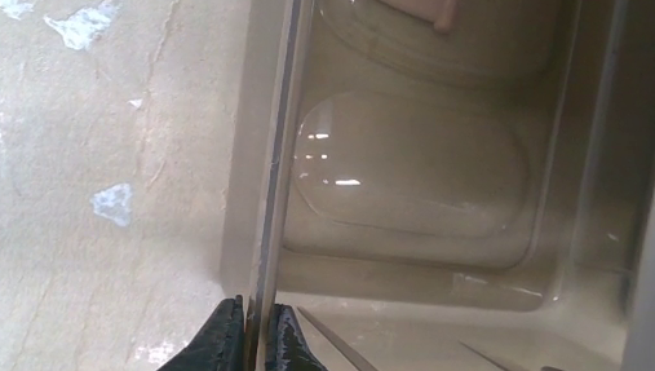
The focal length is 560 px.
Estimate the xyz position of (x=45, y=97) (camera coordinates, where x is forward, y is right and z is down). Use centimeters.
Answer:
(20.8, -10.8, -3.4)

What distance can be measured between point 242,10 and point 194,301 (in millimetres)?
125

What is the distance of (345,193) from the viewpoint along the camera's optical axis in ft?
0.883

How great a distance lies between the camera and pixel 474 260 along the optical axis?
29.9cm

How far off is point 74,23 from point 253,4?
7.2 centimetres

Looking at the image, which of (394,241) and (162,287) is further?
(394,241)

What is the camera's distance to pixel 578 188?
310 millimetres

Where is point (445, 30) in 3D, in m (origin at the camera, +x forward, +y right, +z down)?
(0.284, 0.057, -0.076)

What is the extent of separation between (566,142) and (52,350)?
10.77 inches

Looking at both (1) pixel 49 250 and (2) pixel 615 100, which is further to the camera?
(2) pixel 615 100

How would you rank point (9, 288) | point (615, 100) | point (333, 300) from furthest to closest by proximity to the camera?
point (615, 100)
point (333, 300)
point (9, 288)

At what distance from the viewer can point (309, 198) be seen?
0.260m

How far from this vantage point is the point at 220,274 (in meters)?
0.237

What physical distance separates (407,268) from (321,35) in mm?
123

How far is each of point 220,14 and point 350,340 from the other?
0.163 m

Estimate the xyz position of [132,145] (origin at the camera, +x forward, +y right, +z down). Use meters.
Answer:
(0.221, -0.079, -0.016)

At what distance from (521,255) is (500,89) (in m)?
0.089

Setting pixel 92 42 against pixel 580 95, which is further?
pixel 580 95

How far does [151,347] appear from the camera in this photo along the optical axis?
0.227 meters

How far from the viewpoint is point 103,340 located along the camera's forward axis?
220mm

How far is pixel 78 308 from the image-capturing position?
216 mm

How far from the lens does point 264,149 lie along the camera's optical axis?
242mm

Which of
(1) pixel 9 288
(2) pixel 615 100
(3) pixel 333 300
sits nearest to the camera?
(1) pixel 9 288
